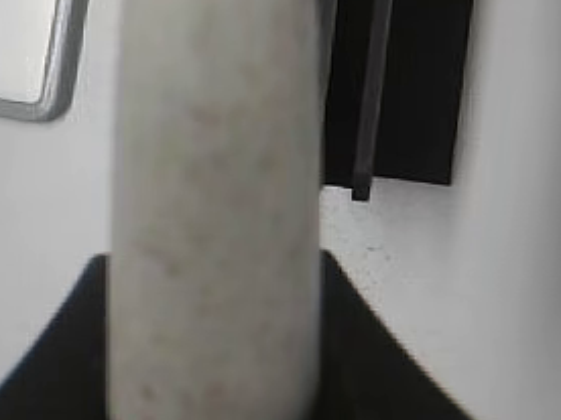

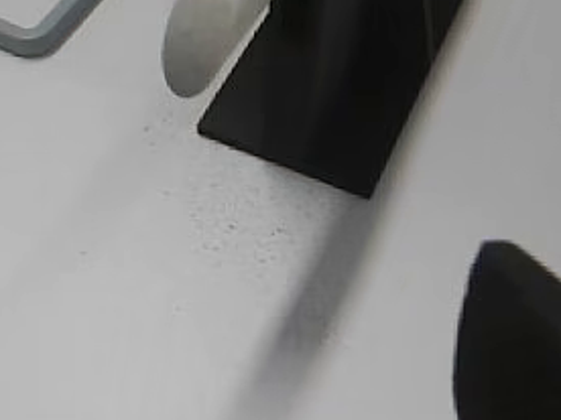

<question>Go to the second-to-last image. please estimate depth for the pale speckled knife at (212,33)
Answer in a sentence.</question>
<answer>The camera is separated from the pale speckled knife at (212,33) by 0.082m.</answer>
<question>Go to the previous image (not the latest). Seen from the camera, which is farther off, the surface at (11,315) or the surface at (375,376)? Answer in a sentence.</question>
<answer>Ranking the surface at (11,315) and the surface at (375,376) by depth, the farther comes out as the surface at (11,315).</answer>
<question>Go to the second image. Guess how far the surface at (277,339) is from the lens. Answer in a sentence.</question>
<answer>Along the camera's viewing axis, the surface at (277,339) is 0.368m out.</answer>
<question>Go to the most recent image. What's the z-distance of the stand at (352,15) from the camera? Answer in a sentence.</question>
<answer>The stand at (352,15) sits 0.383m from the camera.</answer>
